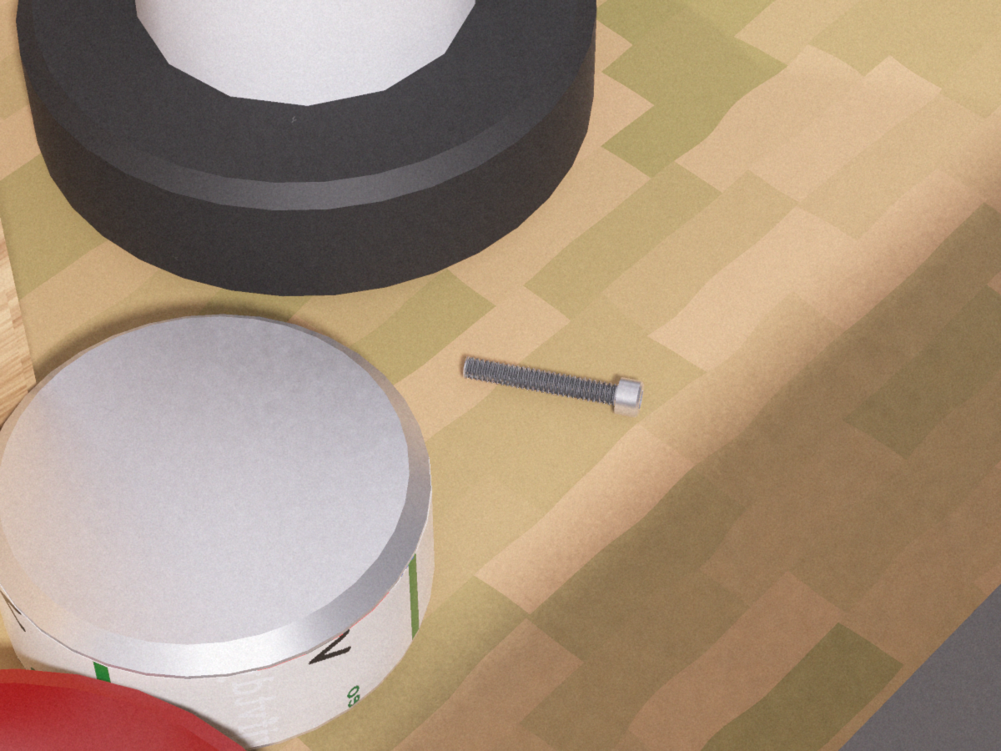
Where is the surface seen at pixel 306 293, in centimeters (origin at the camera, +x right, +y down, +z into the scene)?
(-4.1, -1.8, 56.3)

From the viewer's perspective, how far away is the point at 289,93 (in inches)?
21.81

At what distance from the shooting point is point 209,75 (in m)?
0.557

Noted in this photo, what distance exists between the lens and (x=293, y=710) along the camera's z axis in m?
0.487

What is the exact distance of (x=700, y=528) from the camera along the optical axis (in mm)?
530

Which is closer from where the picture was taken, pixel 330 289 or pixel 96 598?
pixel 96 598

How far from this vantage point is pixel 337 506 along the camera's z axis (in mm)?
490

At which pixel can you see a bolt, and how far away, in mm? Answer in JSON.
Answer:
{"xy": [560, 385], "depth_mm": 547}

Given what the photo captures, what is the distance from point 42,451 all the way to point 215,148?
3.29 inches

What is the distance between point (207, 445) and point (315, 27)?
0.313 feet

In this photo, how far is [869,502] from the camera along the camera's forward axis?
534 millimetres

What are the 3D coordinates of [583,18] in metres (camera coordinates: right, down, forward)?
(0.018, -0.078, 0.575)

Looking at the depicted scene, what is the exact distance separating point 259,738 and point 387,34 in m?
0.151

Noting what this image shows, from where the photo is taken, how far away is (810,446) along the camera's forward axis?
0.543 m

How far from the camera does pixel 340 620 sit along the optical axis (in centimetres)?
47.7

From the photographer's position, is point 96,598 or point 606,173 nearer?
point 96,598

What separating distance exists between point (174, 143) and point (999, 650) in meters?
0.278

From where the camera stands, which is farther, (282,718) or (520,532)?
(520,532)
